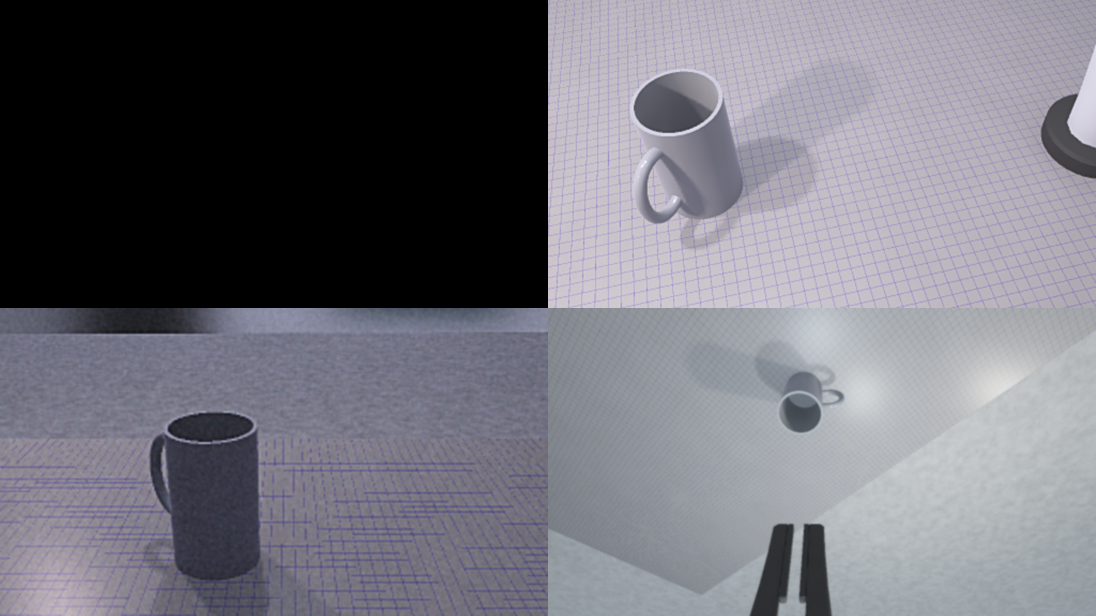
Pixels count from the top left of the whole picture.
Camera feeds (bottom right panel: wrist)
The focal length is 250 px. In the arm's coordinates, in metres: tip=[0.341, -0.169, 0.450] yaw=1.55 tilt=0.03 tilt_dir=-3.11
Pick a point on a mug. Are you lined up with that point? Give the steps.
Mug: at (802, 405)
Spot straight below the gripper: (815, 355)
Error right in the image ≈ -0.026 m
Error up in the image ≈ -0.091 m
Image right, in the arm's axes = (cos(yaw), sin(yaw)) = (cos(1.55), sin(1.55)) = (0.021, 1.000)
Image up, in the arm's axes = (-sin(yaw), cos(yaw)) = (-1.000, 0.021)
Move = error right × image right + error up × image up = -0.026 × (0.021, 1.000) + (-0.091) × (-1.000, 0.021) = (0.090, -0.028) m
Target = tip + move = (0.341, -0.169) + (0.090, -0.028) = (0.431, -0.197) m
Length of the move = √(0.090² + (-0.028)²) = 0.094 m
Lined up (within 0.02 m)? 0.094 ≥ 0.02, so no
